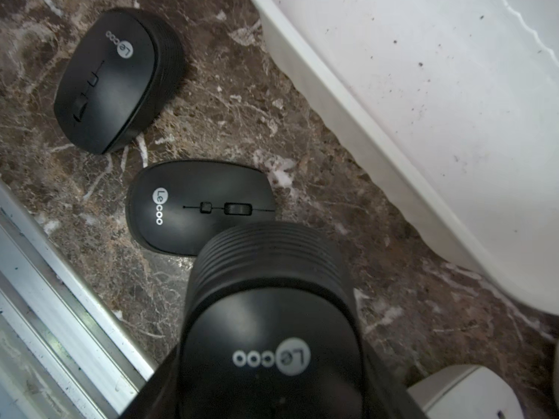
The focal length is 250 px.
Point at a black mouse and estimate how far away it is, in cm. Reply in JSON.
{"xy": [121, 78], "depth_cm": 15.6}
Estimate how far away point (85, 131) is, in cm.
16.5
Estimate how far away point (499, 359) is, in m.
0.168
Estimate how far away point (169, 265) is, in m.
0.180
